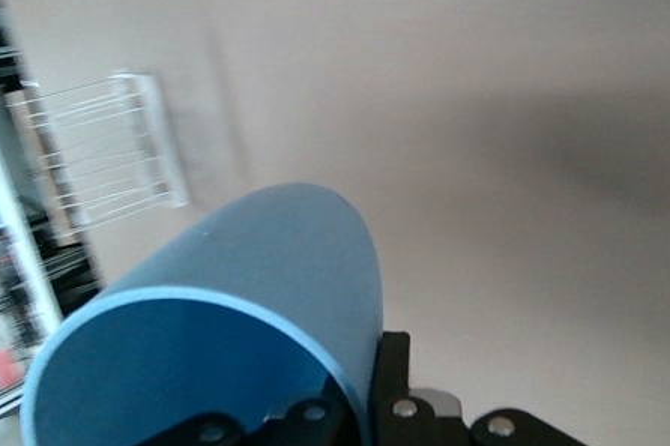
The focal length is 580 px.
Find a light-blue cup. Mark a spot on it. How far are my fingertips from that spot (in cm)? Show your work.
Where the fingertips would meet: pixel (374, 362), depth ≈ 16.4 cm
Light-blue cup: pixel (256, 307), depth ≈ 11.6 cm
Ahead = object depth - fingertip depth = 11.6 - 16.4 = -4.8 cm
Right of the fingertips ≈ -2.1 cm
Down from the fingertips ≈ -2.8 cm
Straight-line distance = √(ahead² + right² + down²) = √((-4.8)² + (-2.1)² + (-2.8)²) = 5.9 cm
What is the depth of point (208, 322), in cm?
18.2
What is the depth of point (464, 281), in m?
0.584
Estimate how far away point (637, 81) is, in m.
0.398
